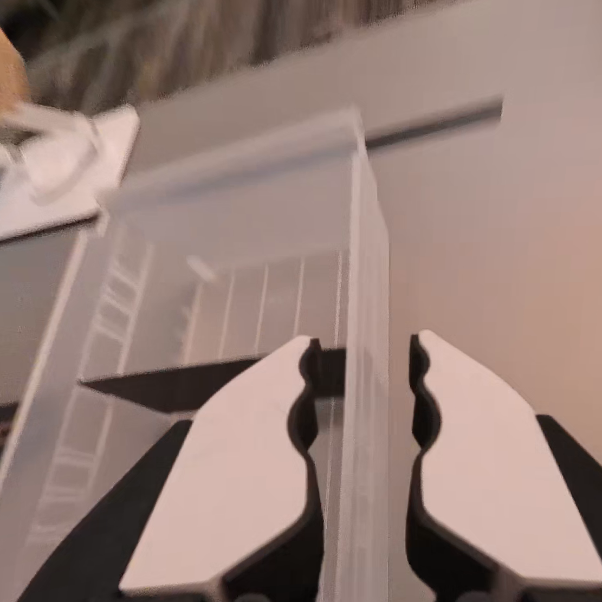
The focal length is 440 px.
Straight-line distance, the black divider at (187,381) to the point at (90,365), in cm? 7.5 cm.
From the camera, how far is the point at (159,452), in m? 0.088 m.
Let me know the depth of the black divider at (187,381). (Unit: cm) 30.1 cm.
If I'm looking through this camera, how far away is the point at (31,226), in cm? 61.4 cm.
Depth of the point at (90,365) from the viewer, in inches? 12.9 in.
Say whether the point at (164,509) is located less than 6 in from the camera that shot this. Yes.
